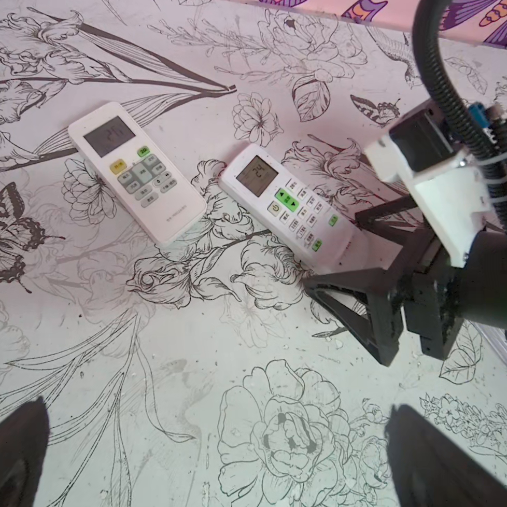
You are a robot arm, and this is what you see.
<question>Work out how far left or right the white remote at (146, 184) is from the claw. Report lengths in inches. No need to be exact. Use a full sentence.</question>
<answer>The lateral shift required before the jaws line up with the white remote at (146, 184) is 2 inches left.</answer>
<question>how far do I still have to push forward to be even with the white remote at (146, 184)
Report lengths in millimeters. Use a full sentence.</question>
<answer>The remaining forward travel before the fingers are even with the white remote at (146, 184) is 220 millimeters.</answer>
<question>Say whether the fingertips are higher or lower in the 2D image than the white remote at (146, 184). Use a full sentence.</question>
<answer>The fingertips are lower in the 2D image.</answer>
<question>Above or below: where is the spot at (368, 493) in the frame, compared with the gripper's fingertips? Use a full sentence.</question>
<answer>The spot at (368, 493) appears below the gripper's fingertips in the frame.</answer>
